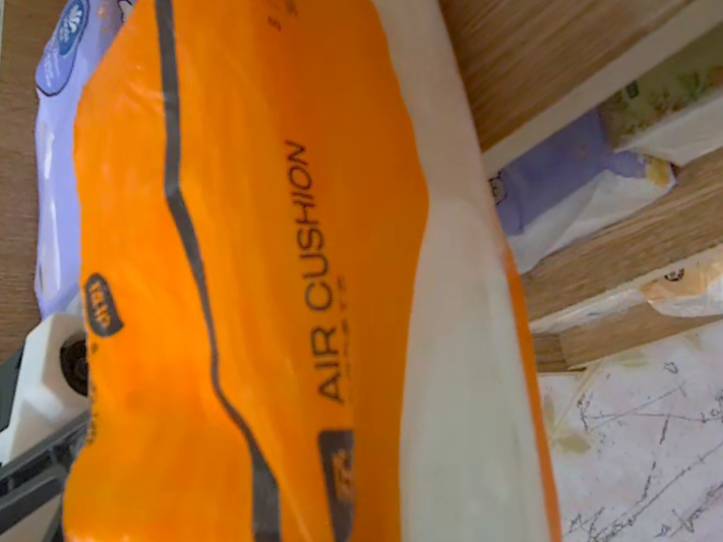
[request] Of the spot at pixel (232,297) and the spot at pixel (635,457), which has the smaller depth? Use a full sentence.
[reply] Out of the spot at pixel (232,297) and the spot at pixel (635,457), closest to the camera is the spot at pixel (232,297).
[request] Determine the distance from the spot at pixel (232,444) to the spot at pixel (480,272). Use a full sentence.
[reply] In the real scene, the spot at pixel (232,444) and the spot at pixel (480,272) are separated by 52 mm, point to point.
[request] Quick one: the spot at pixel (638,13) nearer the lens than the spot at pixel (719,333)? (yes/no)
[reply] Yes.
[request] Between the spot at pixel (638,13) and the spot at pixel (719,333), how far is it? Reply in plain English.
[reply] Straight-line distance, the spot at pixel (719,333) to the spot at pixel (638,13): 368 mm.
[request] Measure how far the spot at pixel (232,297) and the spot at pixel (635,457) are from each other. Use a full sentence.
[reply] The spot at pixel (232,297) and the spot at pixel (635,457) sit about 455 mm from each other.
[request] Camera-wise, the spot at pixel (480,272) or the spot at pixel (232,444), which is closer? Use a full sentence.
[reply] In this photo, of the spot at pixel (480,272) and the spot at pixel (232,444), the one closer to the camera is the spot at pixel (232,444).
